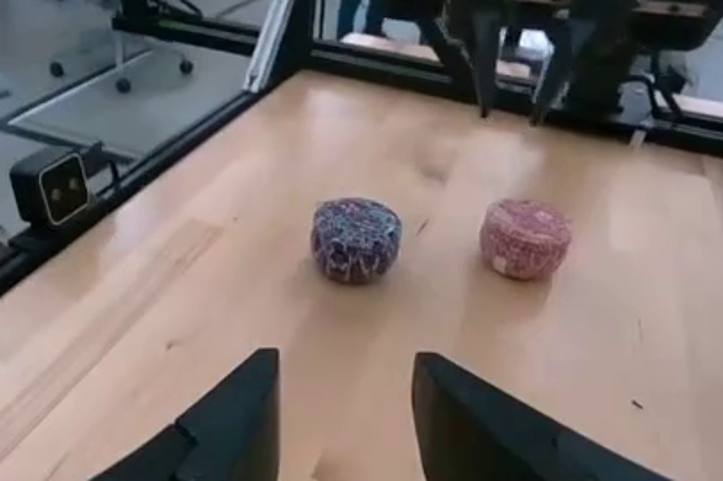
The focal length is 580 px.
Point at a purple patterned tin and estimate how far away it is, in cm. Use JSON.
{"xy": [357, 239], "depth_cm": 38.1}
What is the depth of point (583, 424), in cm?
32.1
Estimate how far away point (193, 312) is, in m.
0.373
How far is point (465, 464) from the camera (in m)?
0.081
